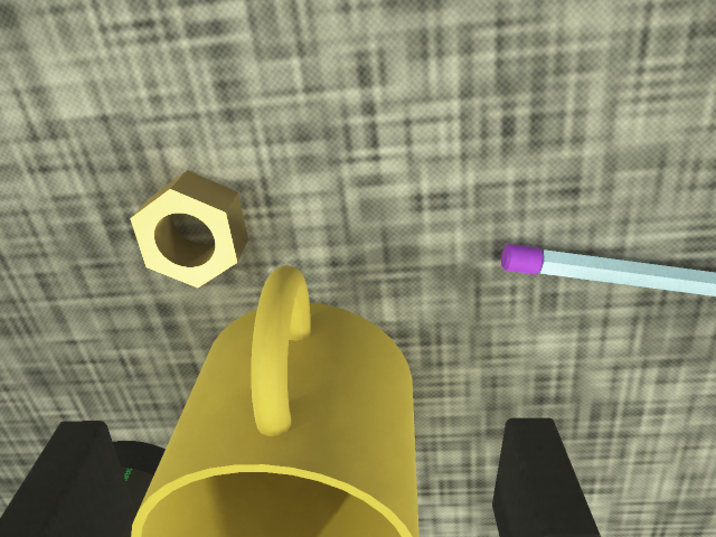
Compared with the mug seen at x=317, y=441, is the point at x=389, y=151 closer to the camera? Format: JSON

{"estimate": false}

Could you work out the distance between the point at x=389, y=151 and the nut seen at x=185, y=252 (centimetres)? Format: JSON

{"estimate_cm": 8.0}

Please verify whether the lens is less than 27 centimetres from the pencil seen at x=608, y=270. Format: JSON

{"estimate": true}

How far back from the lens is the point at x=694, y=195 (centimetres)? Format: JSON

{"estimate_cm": 18.4}

